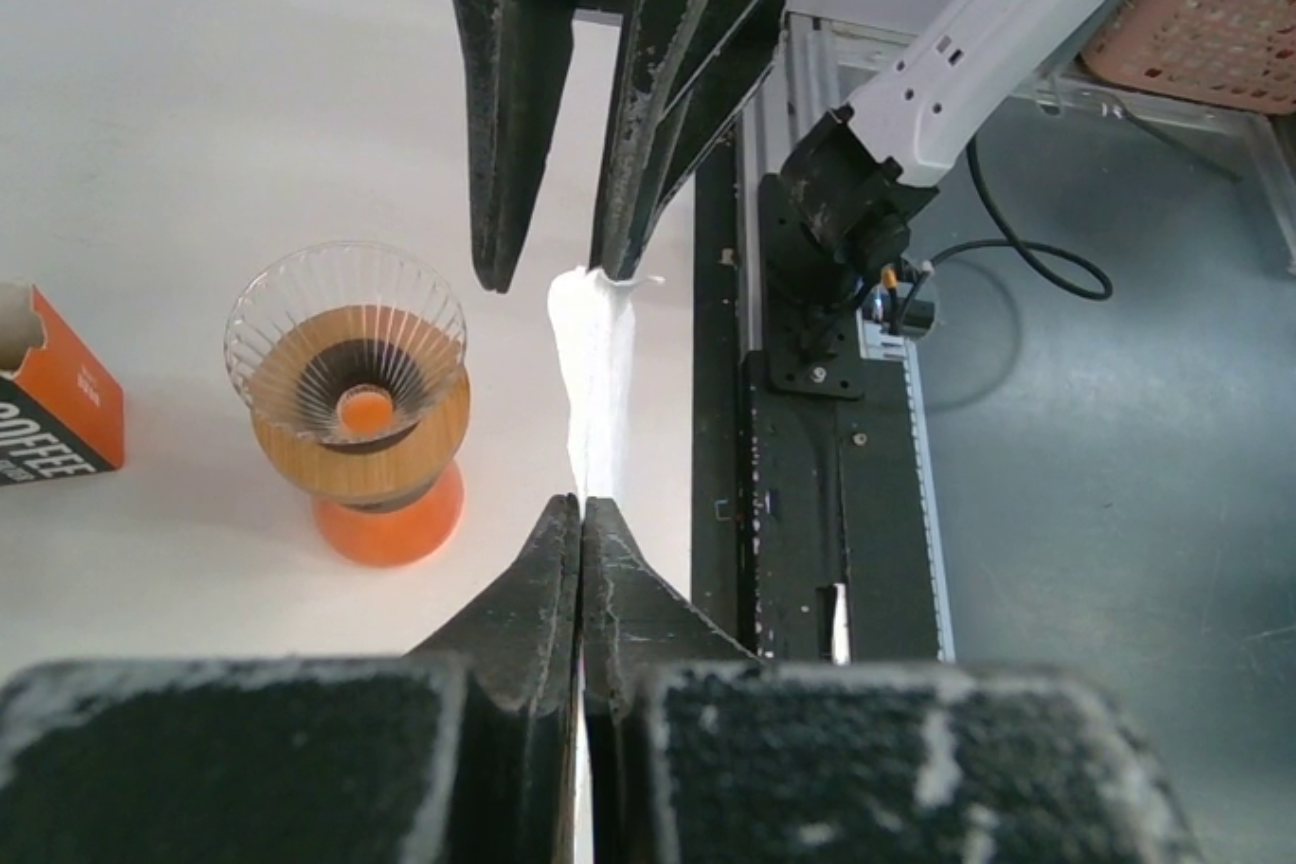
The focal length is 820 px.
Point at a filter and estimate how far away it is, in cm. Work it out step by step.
Pixel: (343, 332)
Edges: (247, 403), (468, 403)
Apparent size = 468 - 247 = 221 px
Actual size ≈ 9.6 cm
Distance from the camera = focal length · actual size / apparent size = 820 · 9.6 / 221 = 35.6 cm
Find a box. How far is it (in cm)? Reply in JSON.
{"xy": [10, 427], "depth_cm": 40.7}
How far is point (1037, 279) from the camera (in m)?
0.67
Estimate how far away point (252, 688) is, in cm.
3.3
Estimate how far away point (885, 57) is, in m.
0.75
